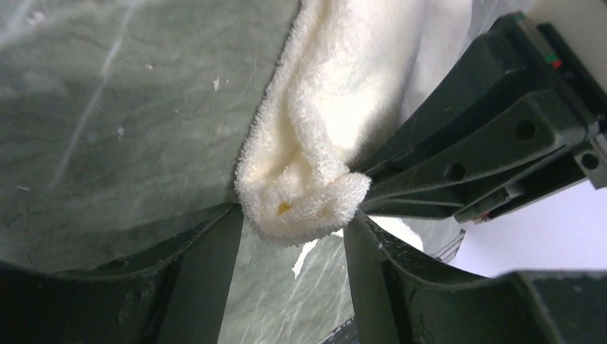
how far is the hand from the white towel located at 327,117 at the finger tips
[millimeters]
Approximately 48 mm
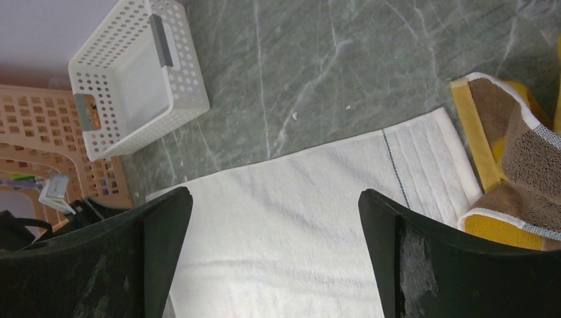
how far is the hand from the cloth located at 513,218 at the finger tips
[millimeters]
Approximately 229 mm
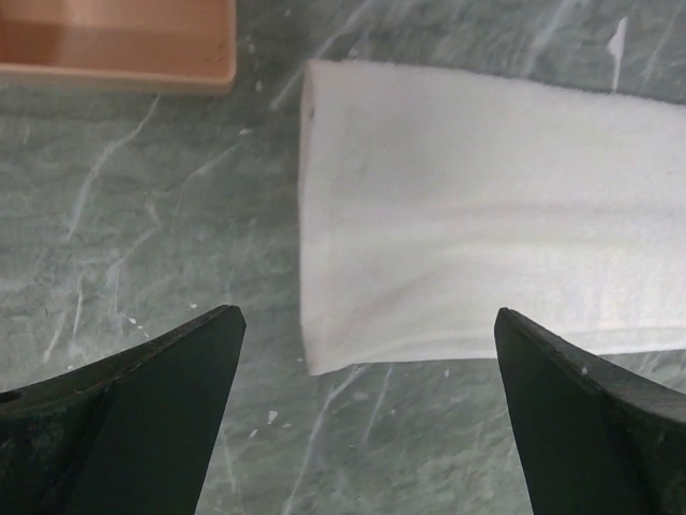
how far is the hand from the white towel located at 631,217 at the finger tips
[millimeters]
Approximately 217 mm
